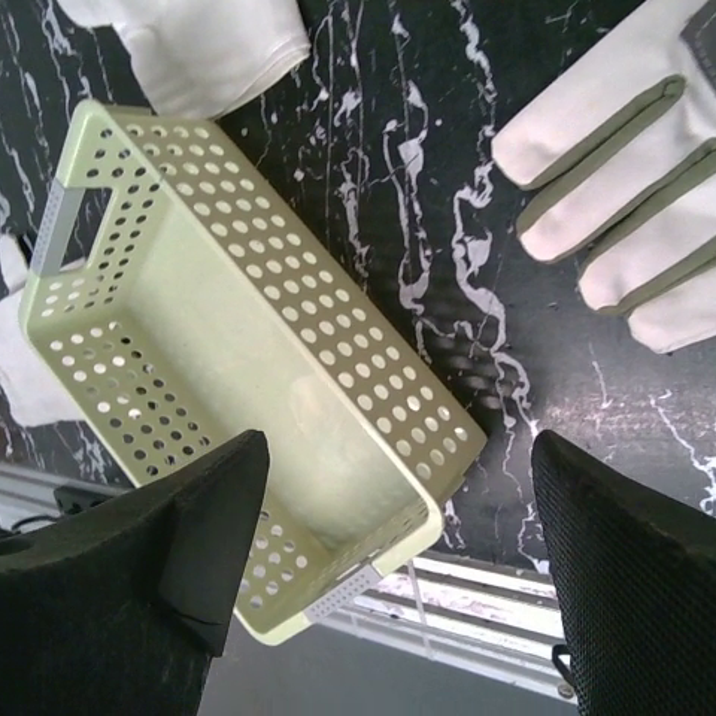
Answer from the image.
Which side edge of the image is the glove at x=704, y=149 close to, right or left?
Right.
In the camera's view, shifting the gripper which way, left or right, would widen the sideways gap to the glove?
Left.
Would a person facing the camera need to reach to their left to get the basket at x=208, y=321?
No.
